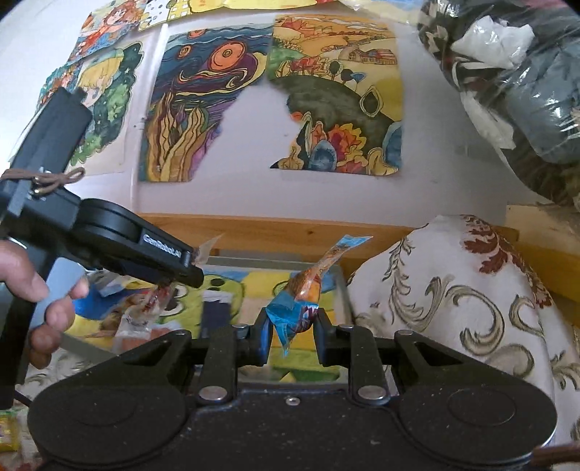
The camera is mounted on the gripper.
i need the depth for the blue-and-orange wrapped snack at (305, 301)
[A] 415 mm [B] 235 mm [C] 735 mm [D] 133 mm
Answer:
D
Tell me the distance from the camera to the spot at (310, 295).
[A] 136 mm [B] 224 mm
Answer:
A
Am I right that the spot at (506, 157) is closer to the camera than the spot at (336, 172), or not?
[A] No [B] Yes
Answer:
B
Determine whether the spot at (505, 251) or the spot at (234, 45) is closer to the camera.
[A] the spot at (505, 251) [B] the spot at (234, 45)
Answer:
A
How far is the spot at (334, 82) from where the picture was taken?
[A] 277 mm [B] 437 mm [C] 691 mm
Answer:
B
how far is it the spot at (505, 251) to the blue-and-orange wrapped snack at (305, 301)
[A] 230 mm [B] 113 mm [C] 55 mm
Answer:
A
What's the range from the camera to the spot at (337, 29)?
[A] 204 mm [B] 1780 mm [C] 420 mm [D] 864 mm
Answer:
C
